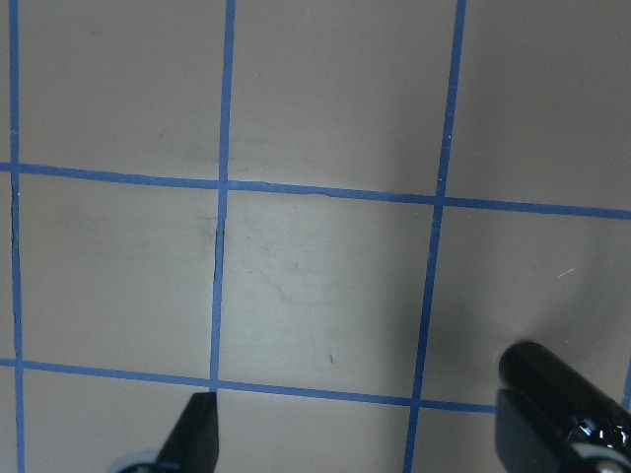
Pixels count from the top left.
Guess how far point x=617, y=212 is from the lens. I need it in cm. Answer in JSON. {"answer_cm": 49.4}
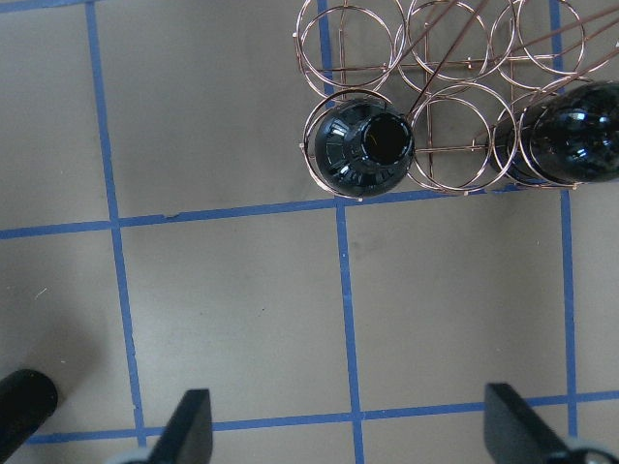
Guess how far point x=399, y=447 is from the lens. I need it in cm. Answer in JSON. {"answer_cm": 50.1}
